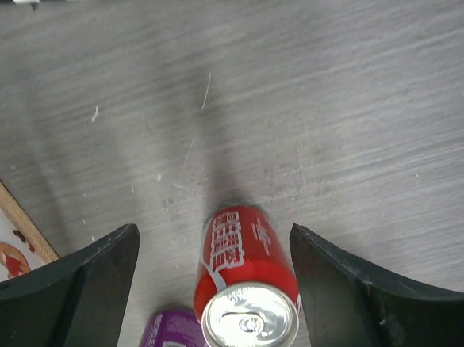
Input: Looking down from my wrist, is the red can at pixel <247, 293> off to my left? True or false?
Output: false
